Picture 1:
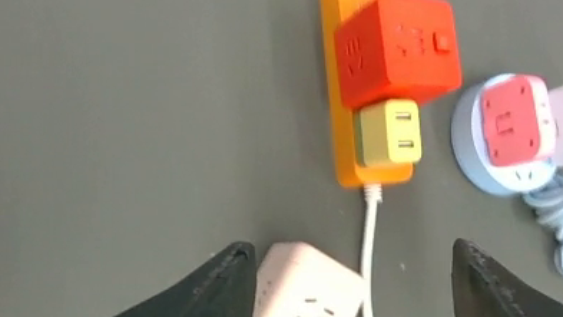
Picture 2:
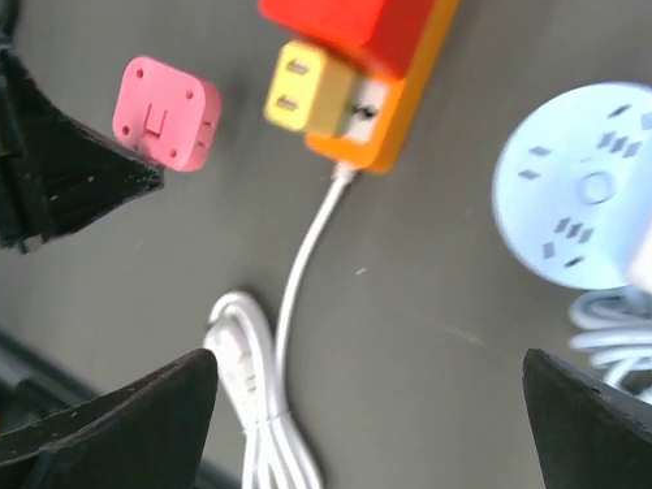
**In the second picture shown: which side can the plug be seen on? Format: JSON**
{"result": "left"}

